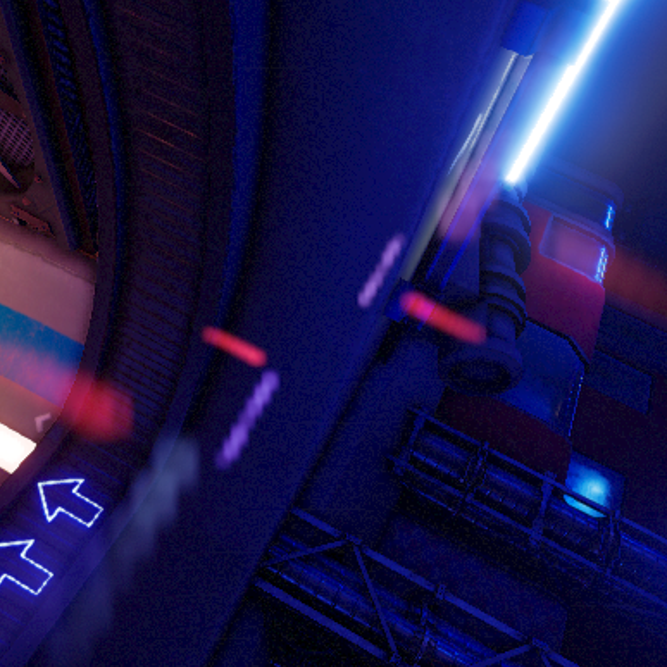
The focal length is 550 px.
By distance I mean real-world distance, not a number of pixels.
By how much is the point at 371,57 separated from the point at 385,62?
17 centimetres

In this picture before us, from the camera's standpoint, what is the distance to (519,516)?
1977 cm

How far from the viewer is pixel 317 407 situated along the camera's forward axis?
35.3 feet

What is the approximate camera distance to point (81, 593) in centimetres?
1013

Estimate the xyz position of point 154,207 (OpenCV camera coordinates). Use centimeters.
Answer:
(-302, -211, 921)

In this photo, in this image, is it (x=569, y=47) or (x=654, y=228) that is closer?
(x=569, y=47)

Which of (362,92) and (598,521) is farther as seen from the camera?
(598,521)

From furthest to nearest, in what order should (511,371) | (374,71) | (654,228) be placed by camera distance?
1. (654,228)
2. (511,371)
3. (374,71)

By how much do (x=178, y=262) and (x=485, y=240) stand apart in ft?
41.8

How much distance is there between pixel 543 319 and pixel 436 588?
17130 mm

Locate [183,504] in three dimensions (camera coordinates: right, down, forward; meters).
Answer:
(-3.09, 3.50, 11.26)

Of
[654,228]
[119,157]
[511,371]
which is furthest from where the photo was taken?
[654,228]

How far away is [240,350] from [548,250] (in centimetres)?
2485

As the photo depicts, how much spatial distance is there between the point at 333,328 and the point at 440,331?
938cm

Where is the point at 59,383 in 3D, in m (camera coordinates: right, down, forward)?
(-6.09, 1.11, 12.11)

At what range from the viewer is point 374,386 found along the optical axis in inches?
763

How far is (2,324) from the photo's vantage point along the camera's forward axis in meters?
12.4

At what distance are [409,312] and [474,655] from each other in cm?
949

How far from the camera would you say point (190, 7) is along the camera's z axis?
6.26 m

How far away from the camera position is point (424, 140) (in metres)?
6.87

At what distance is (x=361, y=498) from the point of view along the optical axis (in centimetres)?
1801

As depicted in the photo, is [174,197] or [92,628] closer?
[174,197]

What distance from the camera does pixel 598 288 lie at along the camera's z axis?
29694mm
